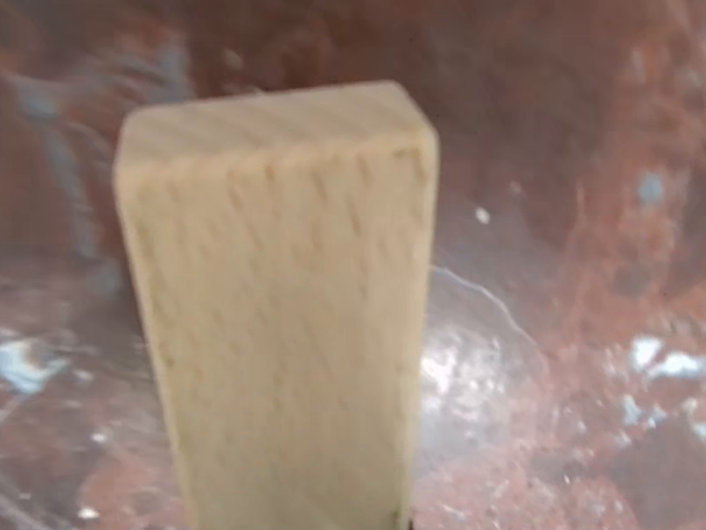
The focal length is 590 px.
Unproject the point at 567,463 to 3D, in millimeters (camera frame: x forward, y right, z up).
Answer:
(121, 41, -36)

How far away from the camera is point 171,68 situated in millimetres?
77

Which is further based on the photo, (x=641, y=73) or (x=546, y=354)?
(x=546, y=354)

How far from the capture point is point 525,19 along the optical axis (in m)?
0.082

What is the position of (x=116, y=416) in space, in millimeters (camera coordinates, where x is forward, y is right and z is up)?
(101, -41, -25)

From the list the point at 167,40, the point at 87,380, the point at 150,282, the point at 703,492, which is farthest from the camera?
the point at 703,492

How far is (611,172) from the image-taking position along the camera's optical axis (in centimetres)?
9.4

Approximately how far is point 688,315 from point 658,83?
4.1cm

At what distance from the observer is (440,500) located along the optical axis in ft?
0.396

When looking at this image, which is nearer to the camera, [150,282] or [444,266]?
[150,282]

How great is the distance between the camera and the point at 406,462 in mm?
75

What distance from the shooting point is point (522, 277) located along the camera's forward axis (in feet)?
0.330

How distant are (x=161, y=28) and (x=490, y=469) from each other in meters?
0.095

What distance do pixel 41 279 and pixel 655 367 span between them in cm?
10.7

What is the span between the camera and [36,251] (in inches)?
3.35

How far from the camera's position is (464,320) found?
4.05 inches

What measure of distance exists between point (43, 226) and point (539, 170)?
0.075 metres

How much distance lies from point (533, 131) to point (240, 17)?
0.046 metres

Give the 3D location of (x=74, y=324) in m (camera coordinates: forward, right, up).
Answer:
(0.091, -0.045, -0.009)

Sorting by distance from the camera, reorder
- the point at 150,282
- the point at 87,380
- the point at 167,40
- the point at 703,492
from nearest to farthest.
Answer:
1. the point at 150,282
2. the point at 167,40
3. the point at 87,380
4. the point at 703,492

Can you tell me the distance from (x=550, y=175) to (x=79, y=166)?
71 mm

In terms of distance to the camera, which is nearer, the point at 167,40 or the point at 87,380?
the point at 167,40

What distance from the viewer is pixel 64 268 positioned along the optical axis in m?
0.087
